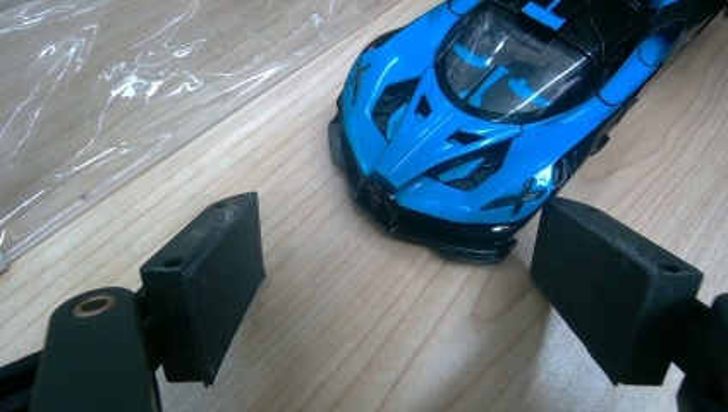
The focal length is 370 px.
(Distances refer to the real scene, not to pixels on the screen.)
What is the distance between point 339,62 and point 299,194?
0.191 ft

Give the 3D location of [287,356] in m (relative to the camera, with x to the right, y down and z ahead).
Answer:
(-0.020, 0.038, 0.095)

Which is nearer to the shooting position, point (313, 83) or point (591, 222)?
point (591, 222)

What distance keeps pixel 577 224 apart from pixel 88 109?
157 millimetres

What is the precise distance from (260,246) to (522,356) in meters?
0.073

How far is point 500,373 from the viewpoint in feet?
0.308

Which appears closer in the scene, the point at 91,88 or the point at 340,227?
the point at 340,227

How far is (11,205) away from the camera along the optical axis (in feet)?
0.375

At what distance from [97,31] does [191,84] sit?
0.173 feet

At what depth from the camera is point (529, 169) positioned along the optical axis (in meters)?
0.086

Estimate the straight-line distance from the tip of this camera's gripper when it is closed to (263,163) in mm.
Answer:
48

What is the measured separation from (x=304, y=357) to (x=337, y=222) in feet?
0.127

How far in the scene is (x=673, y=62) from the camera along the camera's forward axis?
0.142 metres

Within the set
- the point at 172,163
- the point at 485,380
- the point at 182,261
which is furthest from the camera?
the point at 172,163

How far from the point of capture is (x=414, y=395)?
9.1 cm

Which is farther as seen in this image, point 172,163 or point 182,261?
point 172,163

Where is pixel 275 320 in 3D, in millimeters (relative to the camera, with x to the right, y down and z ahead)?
(-24, 30, 99)

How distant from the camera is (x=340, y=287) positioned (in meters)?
0.103

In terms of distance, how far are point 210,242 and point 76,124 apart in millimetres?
101

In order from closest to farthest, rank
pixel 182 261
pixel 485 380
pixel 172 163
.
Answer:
pixel 182 261, pixel 485 380, pixel 172 163

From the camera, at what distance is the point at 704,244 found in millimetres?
109

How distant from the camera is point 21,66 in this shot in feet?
0.461

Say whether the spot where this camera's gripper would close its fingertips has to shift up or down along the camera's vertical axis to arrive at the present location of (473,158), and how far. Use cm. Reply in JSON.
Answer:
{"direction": "up", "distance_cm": 1.9}

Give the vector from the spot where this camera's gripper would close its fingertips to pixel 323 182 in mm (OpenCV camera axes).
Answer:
(-22, -15, 5)

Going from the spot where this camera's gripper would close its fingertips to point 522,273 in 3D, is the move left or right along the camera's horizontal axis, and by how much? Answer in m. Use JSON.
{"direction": "right", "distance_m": 0.035}

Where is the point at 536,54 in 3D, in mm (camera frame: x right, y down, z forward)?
(44, -39, 94)

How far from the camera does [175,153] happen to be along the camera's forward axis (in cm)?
12.3
